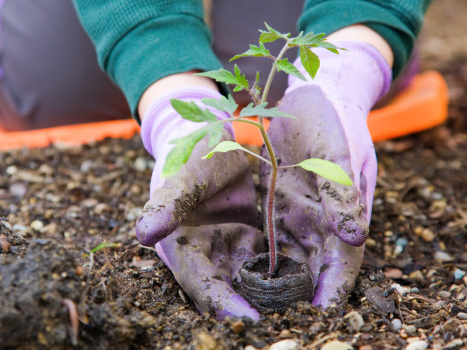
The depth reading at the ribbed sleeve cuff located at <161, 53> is 59.4 cm.
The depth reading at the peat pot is 49.4 cm.
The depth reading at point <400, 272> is 57.8 cm.
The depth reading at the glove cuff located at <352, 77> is 56.9 cm.
